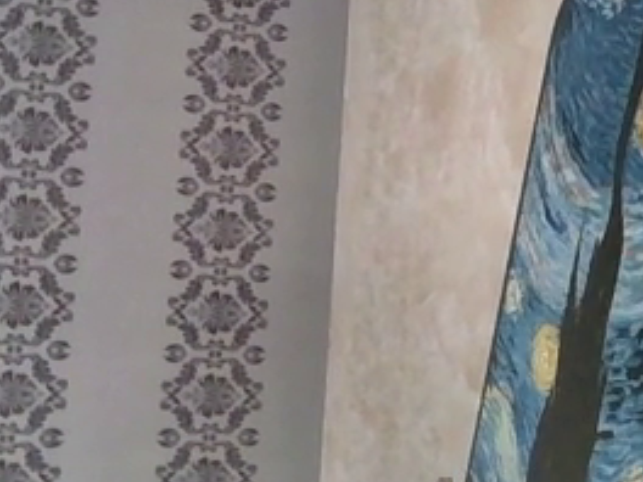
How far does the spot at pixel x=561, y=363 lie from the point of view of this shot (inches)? around 5.3 inches
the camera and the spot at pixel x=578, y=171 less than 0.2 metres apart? yes
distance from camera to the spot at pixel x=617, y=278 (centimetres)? around 12.0 centimetres
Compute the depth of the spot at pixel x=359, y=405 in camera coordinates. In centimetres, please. around 57.2 centimetres
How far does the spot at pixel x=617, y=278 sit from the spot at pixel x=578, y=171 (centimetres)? around 1.7 centimetres
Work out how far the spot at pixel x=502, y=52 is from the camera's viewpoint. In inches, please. around 14.8 inches
